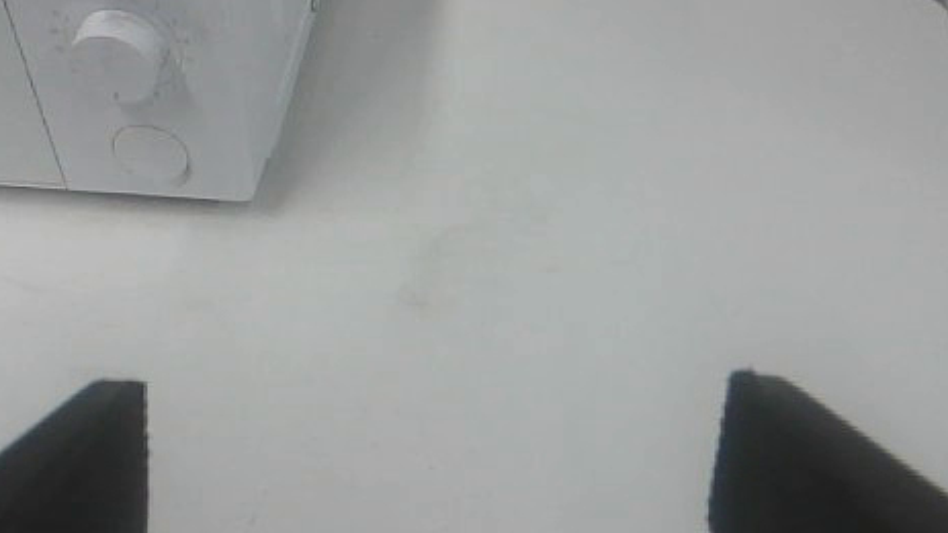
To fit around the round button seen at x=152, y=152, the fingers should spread 3.5 cm.
